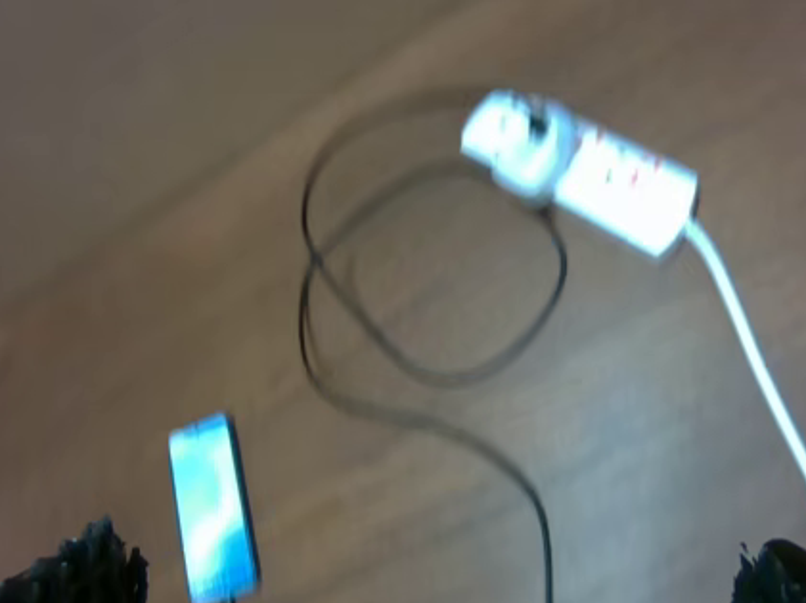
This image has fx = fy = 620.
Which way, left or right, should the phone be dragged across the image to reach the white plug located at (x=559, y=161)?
right
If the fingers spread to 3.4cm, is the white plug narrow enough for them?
No.
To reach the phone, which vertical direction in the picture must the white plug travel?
down
